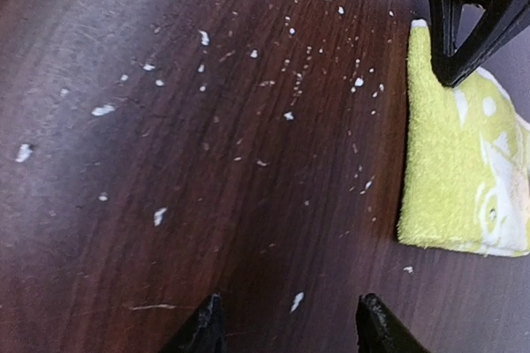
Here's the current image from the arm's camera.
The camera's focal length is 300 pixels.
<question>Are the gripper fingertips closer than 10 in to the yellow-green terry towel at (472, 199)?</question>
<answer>Yep.</answer>
